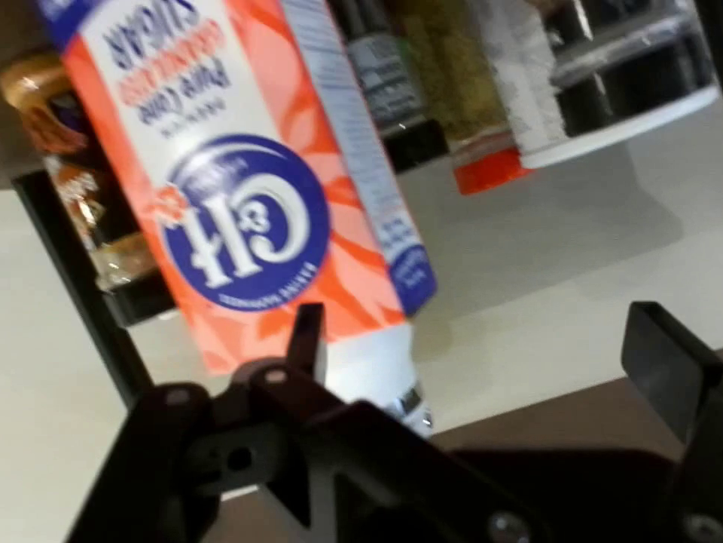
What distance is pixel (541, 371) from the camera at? roughly 57 centimeters
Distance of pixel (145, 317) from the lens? roughly 29 centimeters
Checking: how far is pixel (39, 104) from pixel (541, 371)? roughly 49 centimeters
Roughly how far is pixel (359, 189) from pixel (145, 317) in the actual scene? roughly 16 centimeters
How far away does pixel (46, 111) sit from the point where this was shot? roughly 28 centimeters
